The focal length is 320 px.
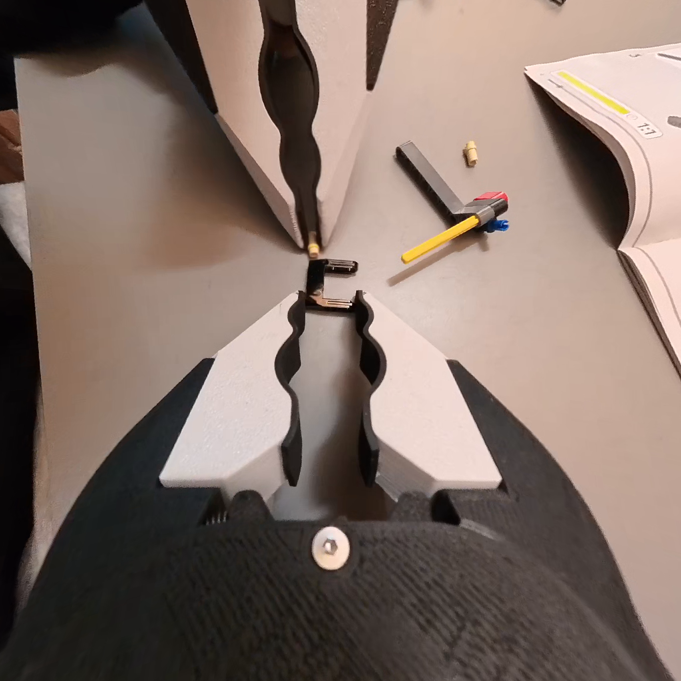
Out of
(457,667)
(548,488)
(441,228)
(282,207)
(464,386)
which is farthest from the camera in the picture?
(441,228)

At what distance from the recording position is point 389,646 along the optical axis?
43mm

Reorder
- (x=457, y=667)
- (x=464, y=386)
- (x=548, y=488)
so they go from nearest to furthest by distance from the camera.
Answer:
(x=457, y=667) < (x=548, y=488) < (x=464, y=386)

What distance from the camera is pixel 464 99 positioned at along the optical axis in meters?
0.18

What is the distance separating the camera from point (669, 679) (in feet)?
0.15

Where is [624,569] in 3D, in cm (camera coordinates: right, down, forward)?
(11.0, 8.8, 13.4)

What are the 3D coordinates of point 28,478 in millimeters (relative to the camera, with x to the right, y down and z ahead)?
(-141, 61, 145)

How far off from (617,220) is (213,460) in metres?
0.22

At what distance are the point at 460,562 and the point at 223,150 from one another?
0.664ft

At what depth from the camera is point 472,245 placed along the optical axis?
164 millimetres

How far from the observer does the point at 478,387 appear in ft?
0.28

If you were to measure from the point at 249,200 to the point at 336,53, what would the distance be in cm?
7.8

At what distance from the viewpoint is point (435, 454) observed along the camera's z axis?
2.74 inches

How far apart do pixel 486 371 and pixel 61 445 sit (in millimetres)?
189

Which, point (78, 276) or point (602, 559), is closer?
point (602, 559)

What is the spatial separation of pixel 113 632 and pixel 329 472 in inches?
3.94

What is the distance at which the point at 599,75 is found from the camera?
0.18 meters

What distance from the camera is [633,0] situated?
0.21m

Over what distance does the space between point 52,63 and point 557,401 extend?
13.21 inches

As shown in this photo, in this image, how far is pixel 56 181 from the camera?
6.45 inches

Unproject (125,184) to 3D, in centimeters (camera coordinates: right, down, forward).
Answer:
(-11.6, -8.5, 16.5)

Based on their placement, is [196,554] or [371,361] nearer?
[196,554]
